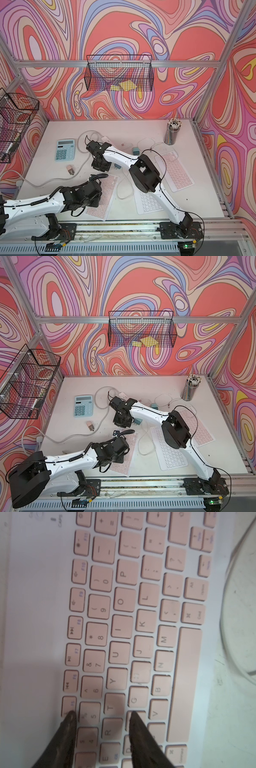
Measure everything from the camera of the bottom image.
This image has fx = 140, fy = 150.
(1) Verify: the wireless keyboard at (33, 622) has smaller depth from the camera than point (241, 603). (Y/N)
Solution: Y
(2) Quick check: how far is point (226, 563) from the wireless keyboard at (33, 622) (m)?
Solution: 0.146 m
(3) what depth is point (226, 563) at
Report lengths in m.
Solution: 0.124 m
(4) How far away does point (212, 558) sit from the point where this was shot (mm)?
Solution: 119 mm
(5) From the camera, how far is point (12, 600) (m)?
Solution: 0.076 m
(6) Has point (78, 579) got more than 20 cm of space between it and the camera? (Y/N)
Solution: N
